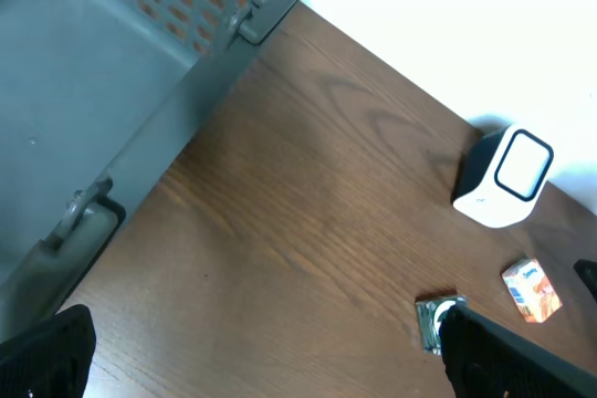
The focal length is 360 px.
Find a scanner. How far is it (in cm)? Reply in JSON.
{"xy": [505, 177], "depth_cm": 46.6}
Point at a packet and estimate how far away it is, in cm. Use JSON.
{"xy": [530, 290], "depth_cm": 48.8}
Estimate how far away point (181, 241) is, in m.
0.387
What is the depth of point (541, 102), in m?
0.487
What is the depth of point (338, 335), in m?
0.421
